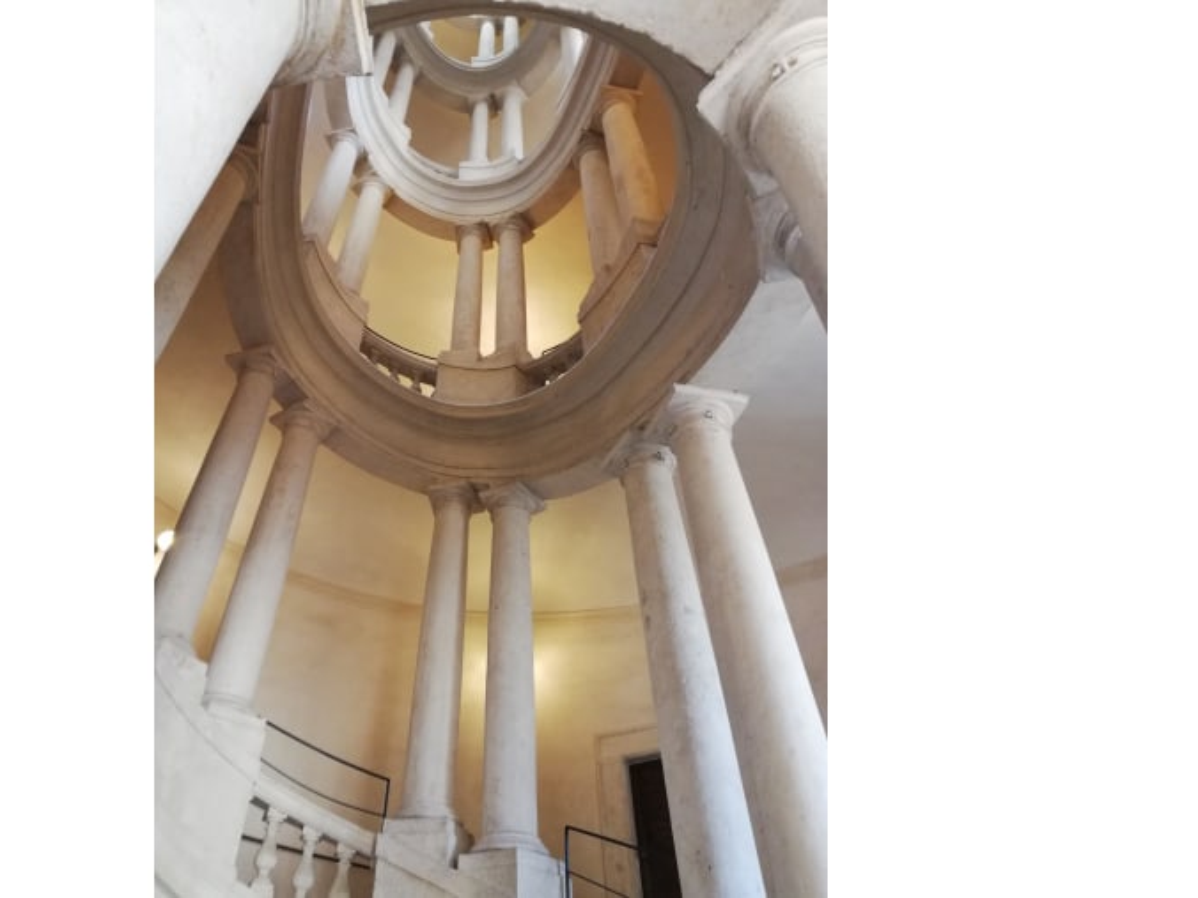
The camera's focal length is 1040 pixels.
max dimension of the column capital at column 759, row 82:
0.53 metres
